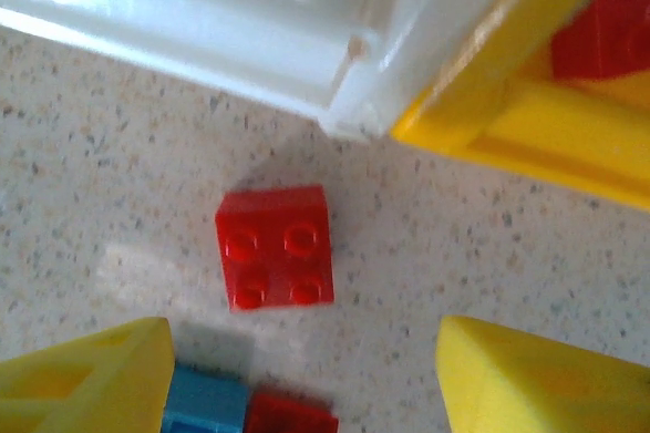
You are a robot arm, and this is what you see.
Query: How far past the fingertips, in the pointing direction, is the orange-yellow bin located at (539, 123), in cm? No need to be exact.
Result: 2
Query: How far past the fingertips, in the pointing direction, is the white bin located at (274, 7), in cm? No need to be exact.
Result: 2
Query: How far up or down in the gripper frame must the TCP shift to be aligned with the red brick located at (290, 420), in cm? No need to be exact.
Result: 7 down
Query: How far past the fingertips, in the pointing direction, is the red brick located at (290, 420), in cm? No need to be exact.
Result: 3
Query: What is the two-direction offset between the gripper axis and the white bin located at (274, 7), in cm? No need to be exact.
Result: 1 left, 6 up
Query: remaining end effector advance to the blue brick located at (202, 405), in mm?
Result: 24
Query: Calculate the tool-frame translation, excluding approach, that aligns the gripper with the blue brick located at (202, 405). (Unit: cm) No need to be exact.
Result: 3 left, 6 down
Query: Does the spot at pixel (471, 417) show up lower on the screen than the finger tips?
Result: yes
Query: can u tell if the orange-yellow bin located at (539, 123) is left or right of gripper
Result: right
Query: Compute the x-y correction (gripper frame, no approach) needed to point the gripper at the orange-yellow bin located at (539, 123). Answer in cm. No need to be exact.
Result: 5 right, 4 up
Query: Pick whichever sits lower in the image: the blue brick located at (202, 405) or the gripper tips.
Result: the blue brick located at (202, 405)
